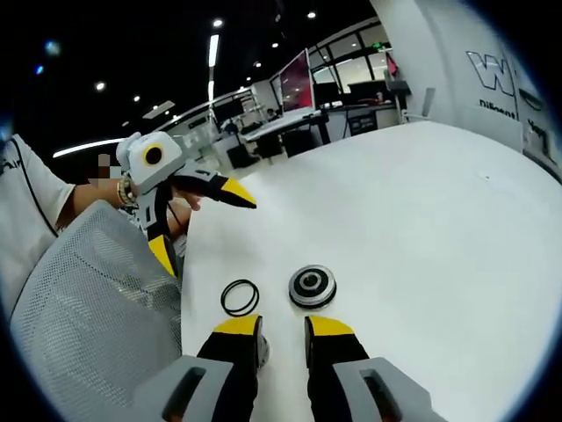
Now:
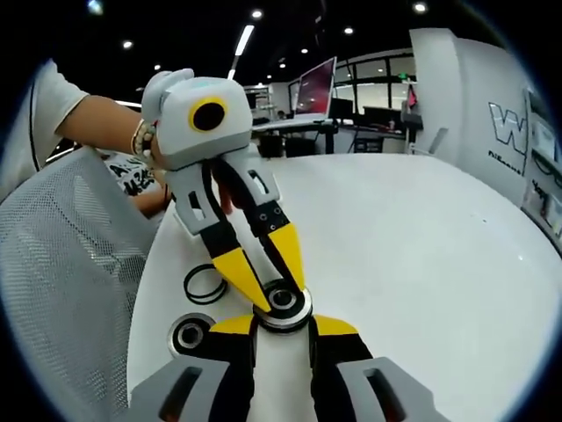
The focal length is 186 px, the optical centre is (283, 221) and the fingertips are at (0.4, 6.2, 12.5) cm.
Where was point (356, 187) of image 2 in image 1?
[355, 174]
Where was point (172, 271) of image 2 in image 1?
[208, 291]
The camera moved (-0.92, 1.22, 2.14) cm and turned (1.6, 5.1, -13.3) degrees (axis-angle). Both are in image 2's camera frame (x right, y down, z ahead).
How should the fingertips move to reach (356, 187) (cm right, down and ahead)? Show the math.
Same point in image 1: (355, 174)
Lens distortion: too large to triangulate
Depth by eye ≈ 32.5 cm
Right of the camera ≈ 13.5 cm
Down from the camera ≈ -6.3 cm
Offset = (right, down, depth) - fingertips = (13.5, -6.3, 32.5) - (0.4, 6.2, 12.5) = (13.1, -12.5, 20.0) cm
If I closed now, would that point be between the fingertips? no
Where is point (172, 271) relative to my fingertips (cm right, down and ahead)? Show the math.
Same point in image 1: (208, 291)
Lens distortion: too large to triangulate
Depth by eye ≈ 17.1 cm
Right of the camera ≈ -12.0 cm
Down from the camera ≈ 5.4 cm
Offset = (right, down, depth) - fingertips = (-12.0, 5.4, 17.1) - (0.4, 6.2, 12.5) = (-12.4, -0.8, 4.6) cm
If I closed now, would that point be between the fingertips? no
